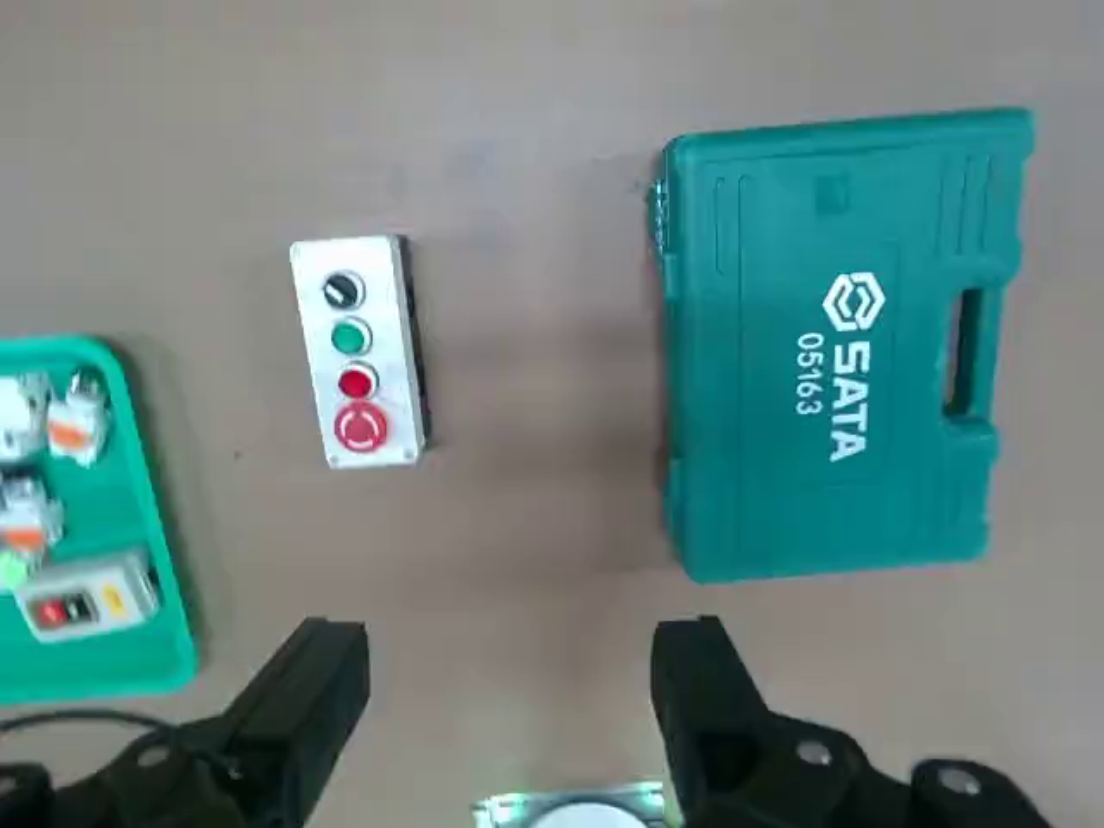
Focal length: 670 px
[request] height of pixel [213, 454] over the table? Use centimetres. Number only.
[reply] 0.0
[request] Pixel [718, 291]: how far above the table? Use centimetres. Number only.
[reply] 7.1
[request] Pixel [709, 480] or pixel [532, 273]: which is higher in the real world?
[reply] pixel [709, 480]
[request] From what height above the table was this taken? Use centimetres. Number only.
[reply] 55.0
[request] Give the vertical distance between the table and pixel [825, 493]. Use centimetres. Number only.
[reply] 7.3
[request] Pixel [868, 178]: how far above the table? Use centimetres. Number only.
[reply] 7.1
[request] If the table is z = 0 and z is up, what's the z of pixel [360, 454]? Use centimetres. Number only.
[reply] 7.3
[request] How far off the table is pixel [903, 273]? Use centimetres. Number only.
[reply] 7.1
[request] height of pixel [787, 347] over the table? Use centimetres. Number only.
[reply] 7.2
